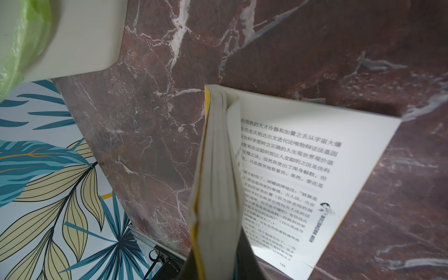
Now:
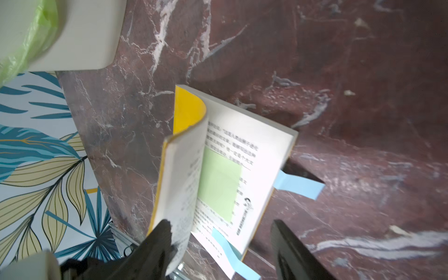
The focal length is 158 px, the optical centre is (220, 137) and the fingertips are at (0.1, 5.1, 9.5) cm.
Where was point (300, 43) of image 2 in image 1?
[415, 6]
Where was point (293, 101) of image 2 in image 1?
[390, 91]
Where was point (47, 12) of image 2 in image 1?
[37, 2]
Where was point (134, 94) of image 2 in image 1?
[148, 95]
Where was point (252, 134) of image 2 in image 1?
[330, 129]
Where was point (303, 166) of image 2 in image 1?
[398, 173]
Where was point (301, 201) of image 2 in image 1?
[387, 214]
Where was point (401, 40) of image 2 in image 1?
out of view
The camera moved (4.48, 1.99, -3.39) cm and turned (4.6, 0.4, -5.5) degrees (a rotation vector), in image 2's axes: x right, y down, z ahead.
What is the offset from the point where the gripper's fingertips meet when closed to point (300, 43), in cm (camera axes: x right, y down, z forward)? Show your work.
Match in image 1: (415, 6)
Lens distortion: small
With the camera's turn undone = (415, 6) rotated by (-4.6, -0.4, 5.5) degrees = (412, 45)
Parallax in x = 412 − 300 = 112 px
Pixels from centre = 412 − 220 = 192 px
Depth = (focal length × move right − pixels from centre × move ahead) / parallax = (158 × 4.48 − 192 × (-3.39)) / 112 = (707.84 − (-650.88)) / 112 = 1358.72 / 112 = 12.1 cm
Right of the camera ≈ 6.2 cm
Down from the camera ≈ -6.7 cm
From the fingertips = (right, down, depth) − fingertips = (6.2, -6.7, 12.1) − (0.1, 5.1, 9.5) = (6.1, -11.8, 2.6) cm
Between the fingers? no
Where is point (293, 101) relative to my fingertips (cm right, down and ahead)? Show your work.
Match in image 1: (390, 91)
Lens distortion: small
With the camera's turn undone = (390, 91) rotated by (-4.6, -0.4, 5.5) degrees = (388, 121)
Parallax in x = 388 − 293 = 95 px
Pixels from centre = 388 − 220 = 168 px
Depth = (focal length × move right − pixels from centre × move ahead) / parallax = (158 × 4.48 − 168 × (-3.39)) / 95 = (707.84 − (-569.52)) / 95 = 1277.36 / 95 = 13.4 cm
Right of the camera ≈ 6.3 cm
Down from the camera ≈ -2.8 cm
From the fingertips = (right, down, depth) − fingertips = (6.3, -2.8, 13.4) − (0.1, 5.1, 9.5) = (6.2, -7.9, 3.9) cm
Between the fingers? no
